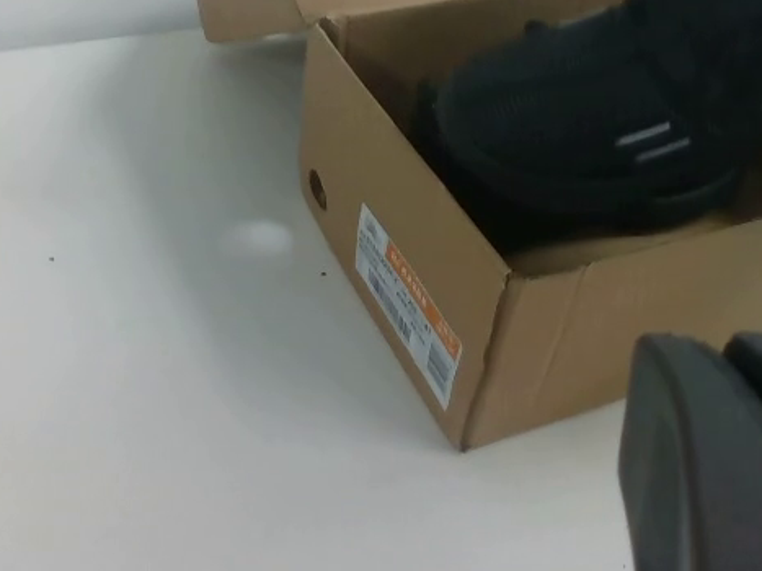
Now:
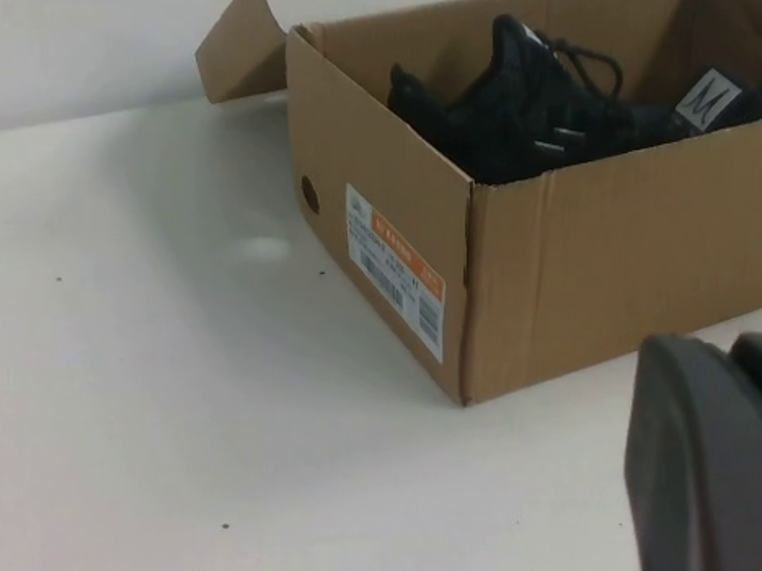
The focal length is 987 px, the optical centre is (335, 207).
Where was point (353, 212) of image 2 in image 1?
[366, 232]
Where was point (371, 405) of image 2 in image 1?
[372, 443]
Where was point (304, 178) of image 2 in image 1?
[312, 172]
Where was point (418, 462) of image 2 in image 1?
[416, 515]
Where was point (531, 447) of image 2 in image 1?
[525, 506]
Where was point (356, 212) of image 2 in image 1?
[370, 234]
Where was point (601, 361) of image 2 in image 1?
[596, 406]
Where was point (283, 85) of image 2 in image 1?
[290, 38]
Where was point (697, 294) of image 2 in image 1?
hidden
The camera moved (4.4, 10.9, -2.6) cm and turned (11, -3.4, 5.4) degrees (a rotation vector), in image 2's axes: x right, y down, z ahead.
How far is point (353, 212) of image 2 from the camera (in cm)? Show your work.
In image 1: (366, 232)
Lens distortion: small
With the camera's turn undone = (366, 232) rotated by (-11, 3.4, -5.4) degrees = (438, 419)
Shift in y = 419 − 212 = 207 px
Pixels from centre = 419 − 207 = 212 px
Depth = (focal length × move down − pixels from centre × move ahead) ÷ shift = (987 × 10.9 − 212 × (-2.6)) ÷ 207 = (10758.3 − (-551.2)) ÷ 207 = 11309.5 ÷ 207 = 54.6 cm
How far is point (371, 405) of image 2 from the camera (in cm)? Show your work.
In image 1: (372, 443)
Lens distortion: small
With the camera's turn undone = (372, 443) rotated by (-11, 3.4, -5.4) degrees = (469, 649)
Shift in y = 649 − 405 = 244 px
Pixels from centre = 649 − 207 = 442 px
Depth = (focal length × move down − pixels from centre × move ahead) ÷ shift = (987 × 10.9 − 442 × (-2.6)) ÷ 244 = (10758.3 − (-1149.2)) ÷ 244 = 11907.5 ÷ 244 = 48.8 cm
